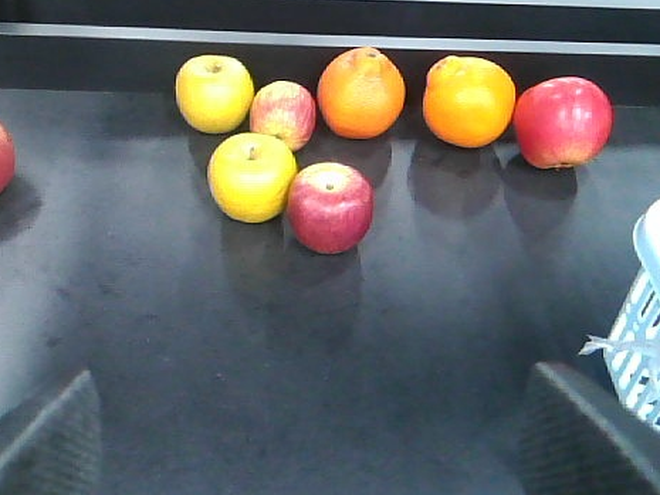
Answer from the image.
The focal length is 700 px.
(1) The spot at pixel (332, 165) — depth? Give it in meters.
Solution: Around 0.625 m.
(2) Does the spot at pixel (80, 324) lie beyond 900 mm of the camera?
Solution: No.
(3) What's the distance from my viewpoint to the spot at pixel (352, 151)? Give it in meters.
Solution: Around 0.737 m.
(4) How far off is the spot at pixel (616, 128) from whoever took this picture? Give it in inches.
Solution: Around 31.5 in.
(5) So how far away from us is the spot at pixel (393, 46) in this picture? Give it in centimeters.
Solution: Around 75.8 cm.
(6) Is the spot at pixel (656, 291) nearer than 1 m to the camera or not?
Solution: Yes.
